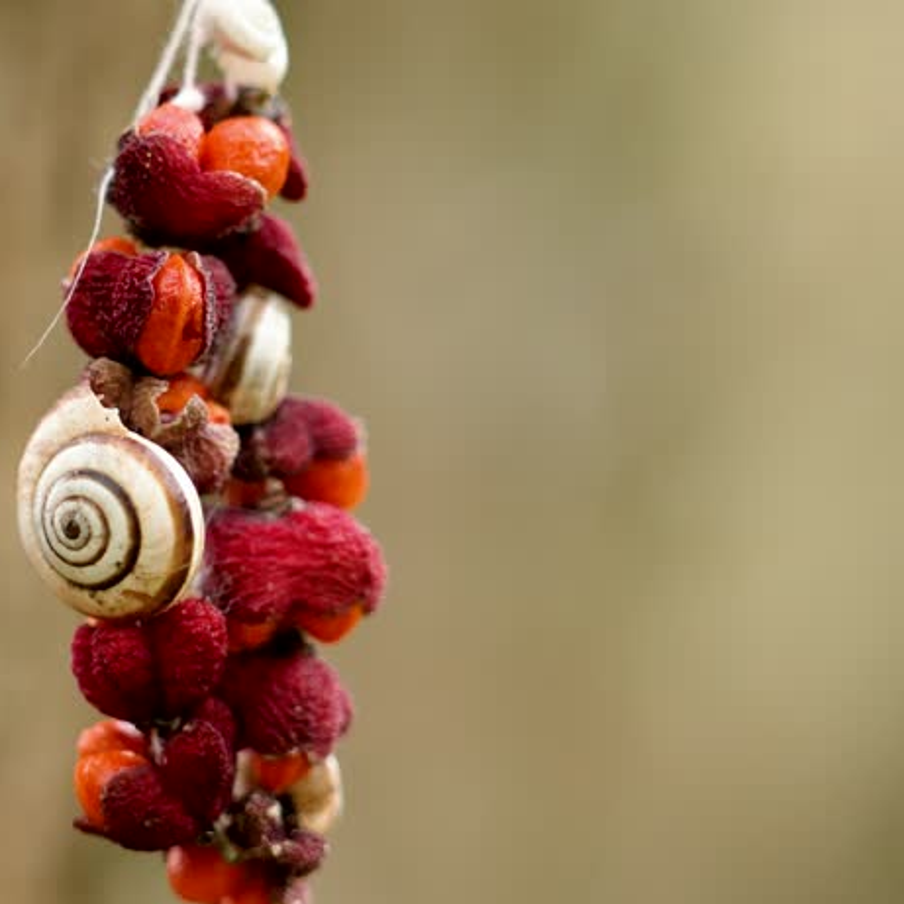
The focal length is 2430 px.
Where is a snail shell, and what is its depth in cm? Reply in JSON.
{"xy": [106, 512], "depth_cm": 16.5}
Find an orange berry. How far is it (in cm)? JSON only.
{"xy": [173, 320], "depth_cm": 16.9}
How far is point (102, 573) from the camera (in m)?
0.167
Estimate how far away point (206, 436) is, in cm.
17.2
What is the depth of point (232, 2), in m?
0.180
